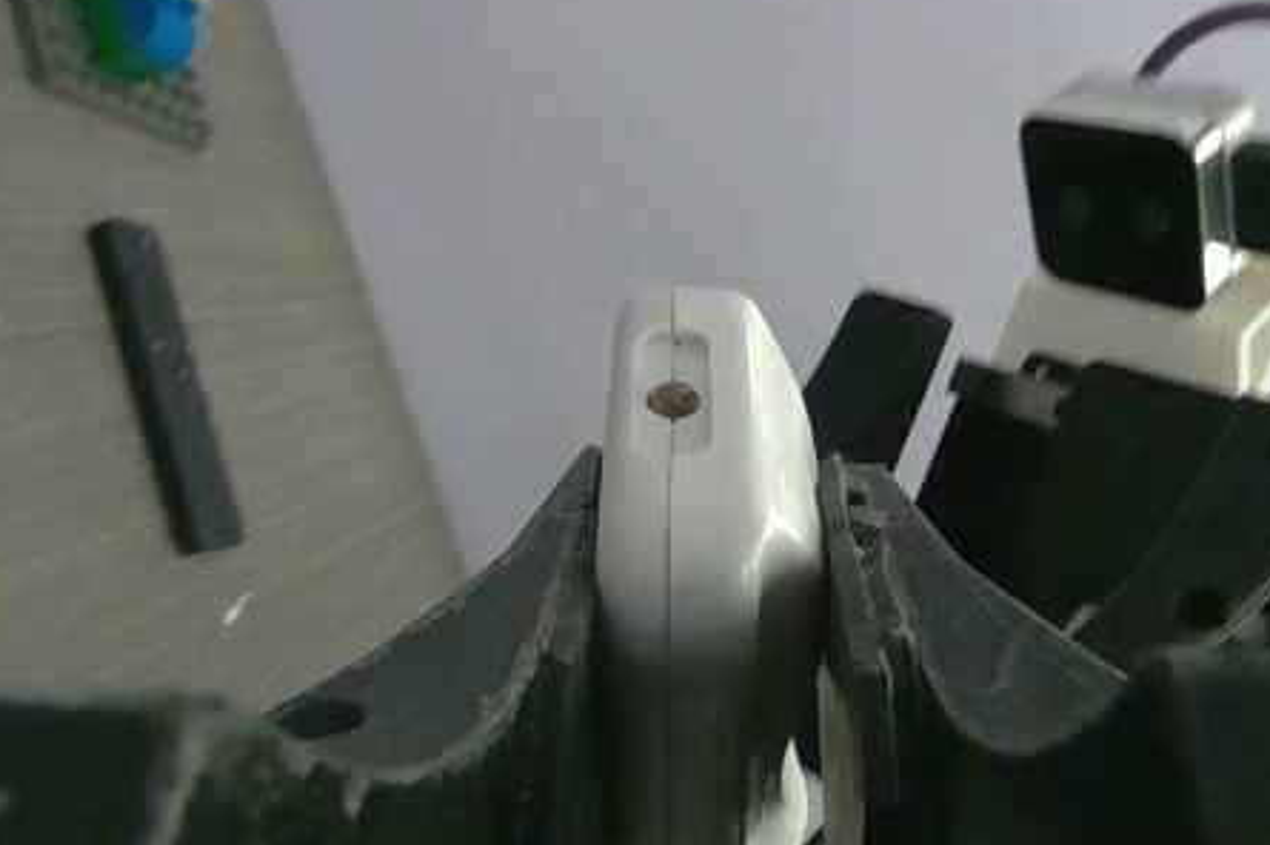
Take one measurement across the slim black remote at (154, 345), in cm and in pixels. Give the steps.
Actual size ≈ 14.9 cm
Opposite edges: (119, 220), (213, 550)
Apparent size = √((213 - 119)² + (550 - 220)²) = 343 px
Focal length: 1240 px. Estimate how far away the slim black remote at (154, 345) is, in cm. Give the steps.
Depth = focal length · actual size / apparent size = 1240 · 14.9 / 343 = 53.9 cm
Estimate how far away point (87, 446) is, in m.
0.482
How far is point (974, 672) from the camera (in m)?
0.081
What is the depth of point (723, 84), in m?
0.844
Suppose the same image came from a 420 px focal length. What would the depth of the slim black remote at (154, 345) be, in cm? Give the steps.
Depth = focal length · actual size / apparent size = 420 · 14.9 / 343 = 18.2 cm
